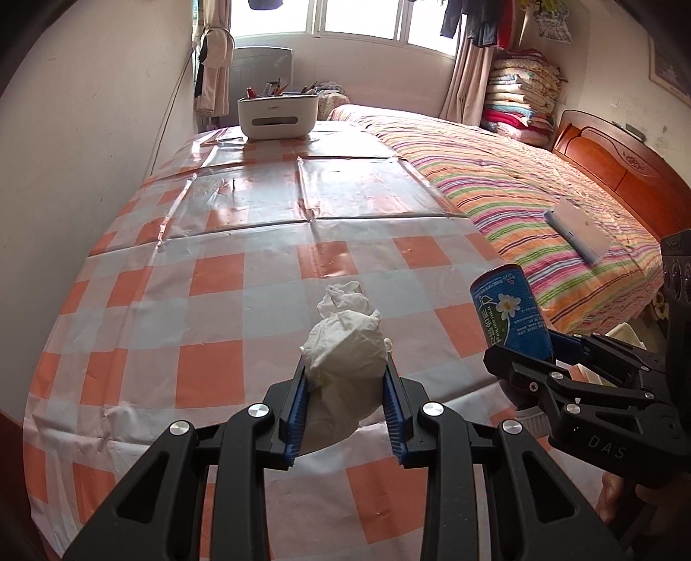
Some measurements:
Operator: Please tell me the depth of the table at pixel (216, 280) as seen from the camera. (in centimeters)
Robot: Roughly 23.9 cm.
Operator: Pick the farther one: the spot at pixel (516, 305) or the spot at pixel (314, 159).
Robot: The spot at pixel (314, 159), I'd say.
Operator: What distance is there between the striped bed at pixel (518, 189) and the tissue at pixel (346, 362) (centimeters)?
Robot: Best guess: 63.9 cm.
Operator: Tell me the depth offset from the tissue at pixel (346, 362) to the white organiser at pixel (277, 115). (in centimeters)
Robot: Roughly 41.7 cm.
Operator: What's the depth to the striped bed at pixel (518, 189) (centimeters)?
Robot: That's 50.1 cm.
Operator: What's the camera's distance to the spot at pixel (461, 496) (centimeters)?
Robot: Somewhere near 4.1 cm.
Operator: What's the z-distance of the spot at pixel (547, 428) from the camera (centimeters)?
Robot: I'd say 10.3 cm.
